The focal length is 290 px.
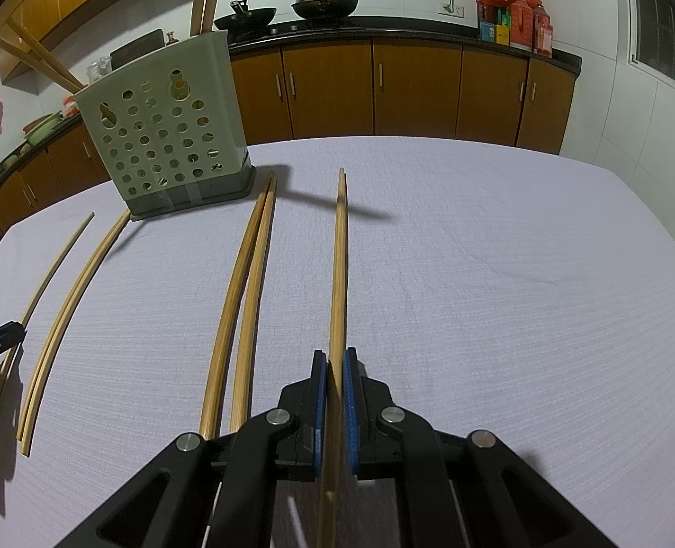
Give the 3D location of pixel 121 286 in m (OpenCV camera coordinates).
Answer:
(-0.166, 0.008, 0.180)

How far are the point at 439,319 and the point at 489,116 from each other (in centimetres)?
152.3

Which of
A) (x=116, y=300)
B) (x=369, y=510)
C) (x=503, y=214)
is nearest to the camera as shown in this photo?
(x=369, y=510)

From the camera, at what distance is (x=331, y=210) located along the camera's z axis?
21.8 centimetres

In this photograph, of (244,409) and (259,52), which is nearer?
(244,409)

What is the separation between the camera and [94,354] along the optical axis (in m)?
0.14

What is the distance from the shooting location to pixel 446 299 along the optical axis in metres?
0.16

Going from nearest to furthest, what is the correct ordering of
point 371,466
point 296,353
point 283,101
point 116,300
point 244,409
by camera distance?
point 371,466, point 244,409, point 296,353, point 116,300, point 283,101

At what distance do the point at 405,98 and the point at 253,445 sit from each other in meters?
1.43

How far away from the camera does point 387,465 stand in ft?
0.20

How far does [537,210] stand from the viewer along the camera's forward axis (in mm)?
214

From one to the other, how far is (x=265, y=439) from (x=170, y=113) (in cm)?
22.8

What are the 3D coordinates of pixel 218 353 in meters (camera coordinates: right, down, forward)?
(-0.061, 0.040, 0.137)

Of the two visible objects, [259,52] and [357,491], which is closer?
[357,491]

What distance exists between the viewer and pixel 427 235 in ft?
0.64

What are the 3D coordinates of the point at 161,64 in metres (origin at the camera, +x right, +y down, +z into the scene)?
(-0.125, -0.152, 0.139)

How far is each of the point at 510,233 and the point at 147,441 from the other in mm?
269

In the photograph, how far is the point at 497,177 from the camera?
252 millimetres

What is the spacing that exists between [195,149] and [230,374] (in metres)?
0.18

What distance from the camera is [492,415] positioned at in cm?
10.9

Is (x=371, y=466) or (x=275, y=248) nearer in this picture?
(x=371, y=466)

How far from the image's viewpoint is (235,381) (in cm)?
12.8

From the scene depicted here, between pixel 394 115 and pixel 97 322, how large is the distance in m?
1.39
